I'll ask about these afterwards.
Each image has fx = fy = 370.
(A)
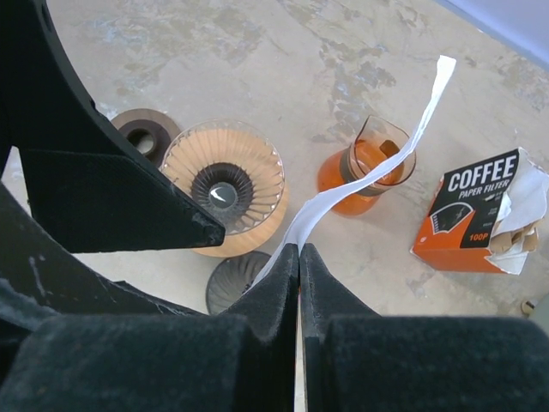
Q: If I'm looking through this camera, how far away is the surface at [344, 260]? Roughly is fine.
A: 494 mm
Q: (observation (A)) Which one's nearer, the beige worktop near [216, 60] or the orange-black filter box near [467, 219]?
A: The orange-black filter box
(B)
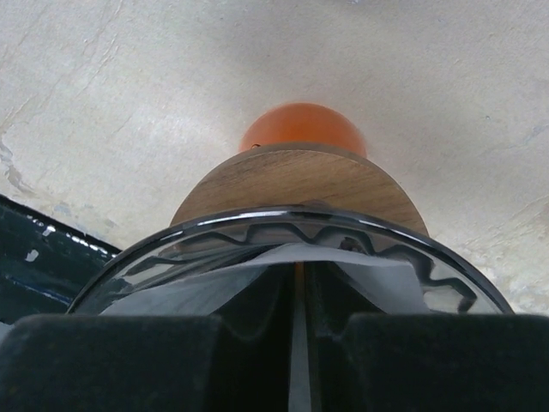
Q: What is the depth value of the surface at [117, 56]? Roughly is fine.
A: 249 mm
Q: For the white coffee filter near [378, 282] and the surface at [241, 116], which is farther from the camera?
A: The surface at [241, 116]
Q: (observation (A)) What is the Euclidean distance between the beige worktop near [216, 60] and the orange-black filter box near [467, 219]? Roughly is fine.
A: 395 mm
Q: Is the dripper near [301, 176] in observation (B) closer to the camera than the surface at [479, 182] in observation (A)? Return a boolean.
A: True
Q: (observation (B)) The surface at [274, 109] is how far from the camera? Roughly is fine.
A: 252 mm
